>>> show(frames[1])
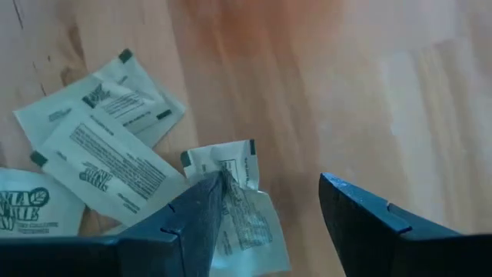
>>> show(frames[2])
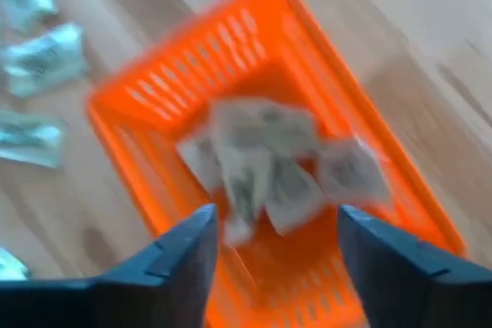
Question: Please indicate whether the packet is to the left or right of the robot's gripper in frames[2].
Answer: left

